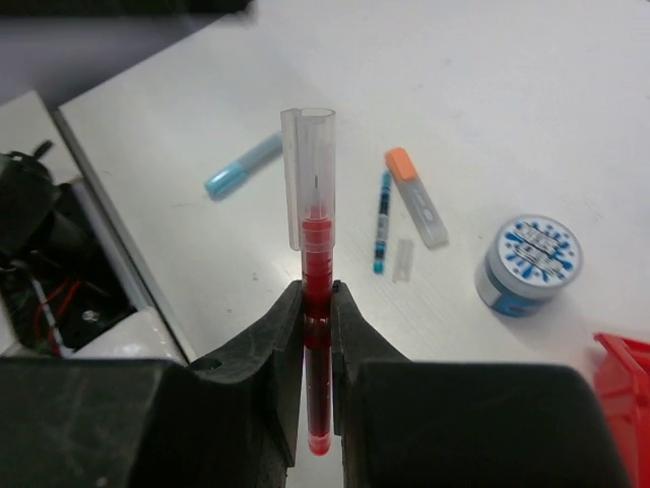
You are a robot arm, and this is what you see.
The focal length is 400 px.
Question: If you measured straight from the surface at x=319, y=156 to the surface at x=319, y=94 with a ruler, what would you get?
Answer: 16.8 in.

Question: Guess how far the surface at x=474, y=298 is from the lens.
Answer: 14.1 in.

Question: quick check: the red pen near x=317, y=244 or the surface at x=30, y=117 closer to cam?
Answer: The red pen near x=317, y=244.

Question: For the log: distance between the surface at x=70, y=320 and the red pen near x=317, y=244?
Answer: 14.8 in.

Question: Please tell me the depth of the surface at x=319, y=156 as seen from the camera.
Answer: 4.1 in.

